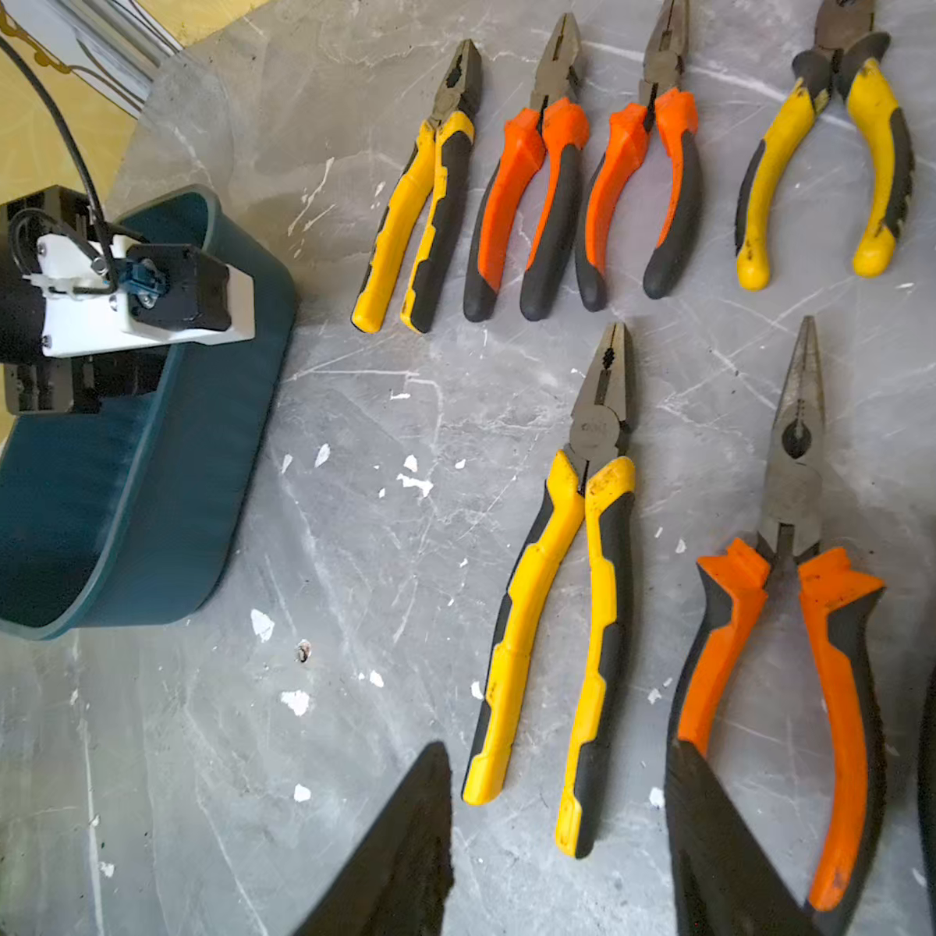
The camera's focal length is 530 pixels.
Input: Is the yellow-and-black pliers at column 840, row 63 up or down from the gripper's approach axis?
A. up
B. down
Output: A
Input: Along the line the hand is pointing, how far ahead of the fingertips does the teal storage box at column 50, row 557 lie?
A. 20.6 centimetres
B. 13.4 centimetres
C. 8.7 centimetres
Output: A
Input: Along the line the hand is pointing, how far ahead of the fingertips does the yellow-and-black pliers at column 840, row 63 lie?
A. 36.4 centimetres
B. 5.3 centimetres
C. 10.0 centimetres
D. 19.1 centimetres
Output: D
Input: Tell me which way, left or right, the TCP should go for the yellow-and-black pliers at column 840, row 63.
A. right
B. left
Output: A
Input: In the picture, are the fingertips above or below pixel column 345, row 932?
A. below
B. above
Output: B
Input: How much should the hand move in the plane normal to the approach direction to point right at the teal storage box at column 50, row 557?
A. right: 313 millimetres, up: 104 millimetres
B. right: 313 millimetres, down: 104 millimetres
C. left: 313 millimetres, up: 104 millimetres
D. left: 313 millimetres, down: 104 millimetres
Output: D
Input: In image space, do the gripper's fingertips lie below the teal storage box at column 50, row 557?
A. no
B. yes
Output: B
